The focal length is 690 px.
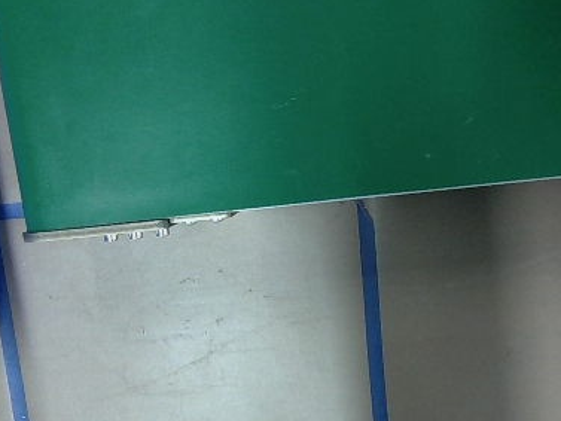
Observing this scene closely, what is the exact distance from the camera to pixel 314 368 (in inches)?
17.72

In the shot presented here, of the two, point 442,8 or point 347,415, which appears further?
point 347,415

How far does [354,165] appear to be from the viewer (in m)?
0.366

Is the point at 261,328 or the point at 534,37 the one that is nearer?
the point at 534,37

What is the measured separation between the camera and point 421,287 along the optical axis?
440 millimetres

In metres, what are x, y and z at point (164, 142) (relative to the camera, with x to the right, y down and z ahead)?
(-0.061, -0.036, 0.375)

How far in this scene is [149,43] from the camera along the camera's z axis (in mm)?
371

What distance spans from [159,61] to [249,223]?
120 mm

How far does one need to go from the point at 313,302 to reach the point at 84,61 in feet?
0.649

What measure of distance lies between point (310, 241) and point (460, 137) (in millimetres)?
125

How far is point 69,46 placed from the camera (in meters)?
0.374

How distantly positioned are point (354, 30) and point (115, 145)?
0.140 m

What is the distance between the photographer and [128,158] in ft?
1.236

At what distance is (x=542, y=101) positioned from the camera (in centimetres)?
35.7

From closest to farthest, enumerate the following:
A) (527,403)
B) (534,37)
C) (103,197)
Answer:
(534,37)
(103,197)
(527,403)

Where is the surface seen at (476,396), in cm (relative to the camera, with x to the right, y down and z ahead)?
(13.0, 12.4, 44.4)

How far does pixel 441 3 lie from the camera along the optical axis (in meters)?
0.358

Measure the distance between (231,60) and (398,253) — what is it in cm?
16.2

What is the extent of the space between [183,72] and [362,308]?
0.609 feet

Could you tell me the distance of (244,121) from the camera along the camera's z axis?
0.370 metres

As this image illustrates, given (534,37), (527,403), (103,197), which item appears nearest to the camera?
(534,37)

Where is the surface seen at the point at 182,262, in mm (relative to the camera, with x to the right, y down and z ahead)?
(-63, 34, 449)
